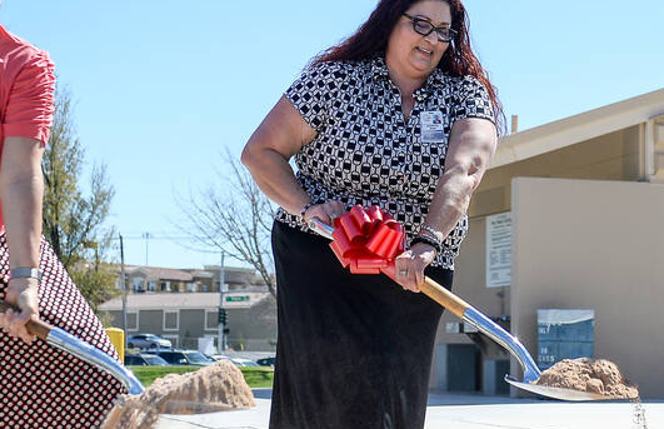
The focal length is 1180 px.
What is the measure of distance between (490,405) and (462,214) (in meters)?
13.5

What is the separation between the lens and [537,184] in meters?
18.4

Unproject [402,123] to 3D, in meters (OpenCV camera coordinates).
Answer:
(0.20, -0.26, 3.31)

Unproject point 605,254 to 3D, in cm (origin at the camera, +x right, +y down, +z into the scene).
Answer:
(441, 64, 1873)

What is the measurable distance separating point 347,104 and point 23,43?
0.87 metres

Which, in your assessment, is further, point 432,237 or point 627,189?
point 627,189

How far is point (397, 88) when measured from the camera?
339 centimetres

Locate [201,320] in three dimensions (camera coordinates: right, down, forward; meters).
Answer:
(-8.67, 7.16, 80.44)

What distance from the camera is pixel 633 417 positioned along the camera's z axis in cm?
1269

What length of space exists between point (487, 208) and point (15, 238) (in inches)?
735

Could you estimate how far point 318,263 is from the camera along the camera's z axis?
3.26m

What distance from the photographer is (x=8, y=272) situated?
3122 mm

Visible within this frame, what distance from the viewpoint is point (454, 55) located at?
137 inches

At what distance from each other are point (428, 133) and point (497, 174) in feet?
58.3

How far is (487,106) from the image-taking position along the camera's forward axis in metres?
3.44

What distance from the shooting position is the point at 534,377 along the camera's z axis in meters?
3.04

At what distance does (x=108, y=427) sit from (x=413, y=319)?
37.5 inches

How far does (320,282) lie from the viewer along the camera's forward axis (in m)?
3.25

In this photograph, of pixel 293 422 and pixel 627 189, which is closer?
pixel 293 422

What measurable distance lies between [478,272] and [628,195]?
3.48m
